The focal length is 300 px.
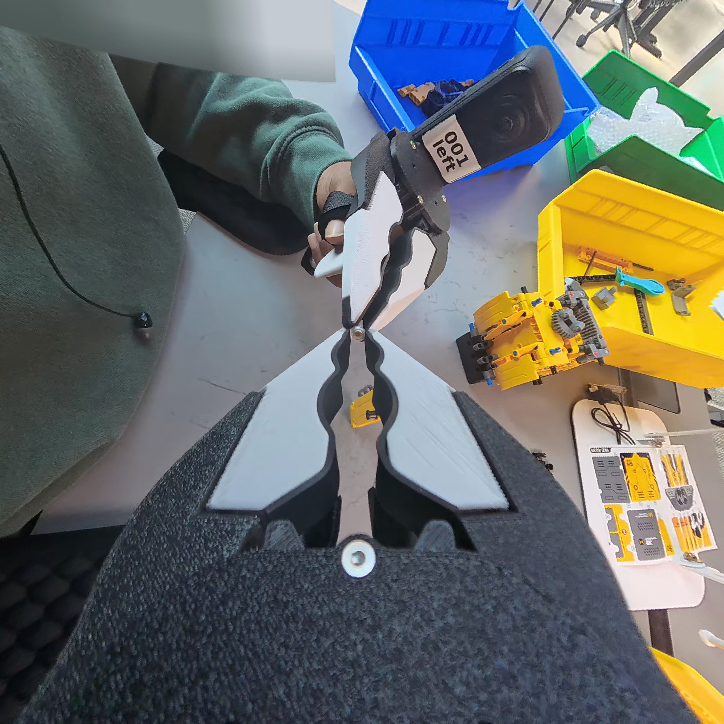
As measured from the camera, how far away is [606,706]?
3.8 centimetres

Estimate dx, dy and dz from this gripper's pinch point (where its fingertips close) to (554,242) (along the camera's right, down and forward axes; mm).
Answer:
(249, -140, 240)

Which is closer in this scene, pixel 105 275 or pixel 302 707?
pixel 302 707

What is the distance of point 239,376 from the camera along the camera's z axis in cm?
28.3

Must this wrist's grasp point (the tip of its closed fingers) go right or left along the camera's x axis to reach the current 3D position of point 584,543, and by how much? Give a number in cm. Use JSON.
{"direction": "right", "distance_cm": 4.2}

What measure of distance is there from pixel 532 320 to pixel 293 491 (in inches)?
11.34

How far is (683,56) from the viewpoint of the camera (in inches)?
114.24

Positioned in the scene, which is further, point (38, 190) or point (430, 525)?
point (38, 190)

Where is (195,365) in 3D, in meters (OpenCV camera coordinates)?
(-0.150, 0.003, 0.275)

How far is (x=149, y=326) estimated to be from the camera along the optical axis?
24.5 centimetres

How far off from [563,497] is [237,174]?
13.94 inches

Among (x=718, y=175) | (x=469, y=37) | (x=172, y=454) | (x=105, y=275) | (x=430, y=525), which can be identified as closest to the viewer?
(x=430, y=525)

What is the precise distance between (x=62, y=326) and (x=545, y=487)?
0.825 feet

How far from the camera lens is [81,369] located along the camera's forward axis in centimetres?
19.7

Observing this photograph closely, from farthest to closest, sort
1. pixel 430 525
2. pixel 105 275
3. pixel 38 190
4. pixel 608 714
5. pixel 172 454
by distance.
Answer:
pixel 172 454
pixel 105 275
pixel 38 190
pixel 430 525
pixel 608 714

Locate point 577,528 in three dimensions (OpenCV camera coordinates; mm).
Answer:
(43, 33, 60)

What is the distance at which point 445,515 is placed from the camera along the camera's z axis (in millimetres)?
63

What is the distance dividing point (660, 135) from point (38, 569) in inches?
32.18

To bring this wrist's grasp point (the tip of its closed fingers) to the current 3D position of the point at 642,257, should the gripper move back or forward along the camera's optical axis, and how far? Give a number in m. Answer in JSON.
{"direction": "forward", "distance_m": 0.314}

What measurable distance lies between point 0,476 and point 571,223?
617mm

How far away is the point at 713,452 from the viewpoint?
1.451 ft

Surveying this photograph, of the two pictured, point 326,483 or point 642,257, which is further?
point 642,257

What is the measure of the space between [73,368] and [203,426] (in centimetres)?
9.9

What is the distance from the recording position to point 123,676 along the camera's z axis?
0.130 feet

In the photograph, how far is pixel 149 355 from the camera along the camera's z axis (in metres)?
0.254

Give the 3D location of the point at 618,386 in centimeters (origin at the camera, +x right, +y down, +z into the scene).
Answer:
(35.9, 3.4, 42.5)

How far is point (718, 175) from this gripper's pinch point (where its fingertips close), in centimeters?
82.7
